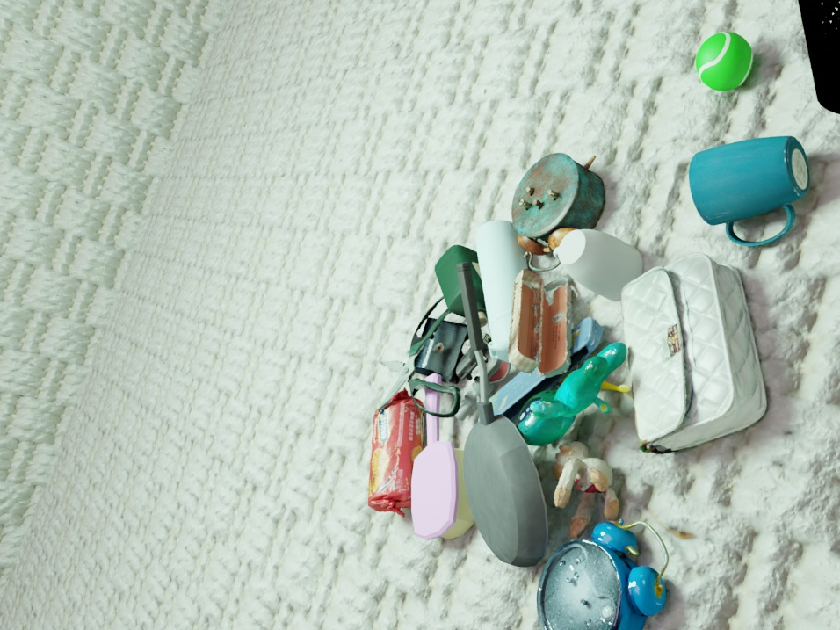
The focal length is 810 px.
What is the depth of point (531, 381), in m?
0.978
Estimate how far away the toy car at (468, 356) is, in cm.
109.1
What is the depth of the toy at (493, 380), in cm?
108.7
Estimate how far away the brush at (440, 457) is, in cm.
109.3
